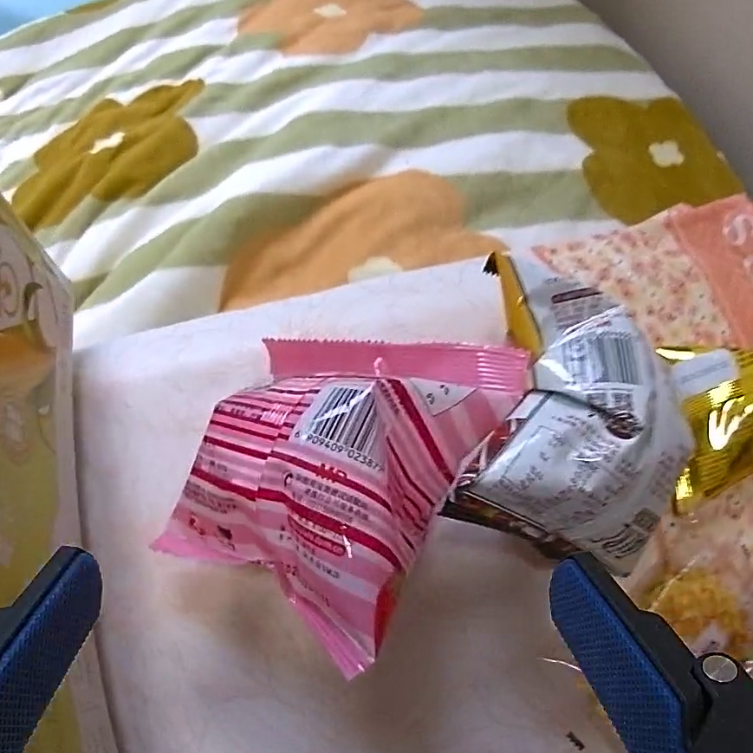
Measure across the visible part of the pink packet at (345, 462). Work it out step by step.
Real span ≈ 8.3 cm
Opposite edges: (228, 396), (435, 513)
Span in pixels = √((435 − 228)² + (513 − 396)²) = 238 px
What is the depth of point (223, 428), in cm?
18.6
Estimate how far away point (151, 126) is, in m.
0.600
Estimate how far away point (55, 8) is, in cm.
83.1
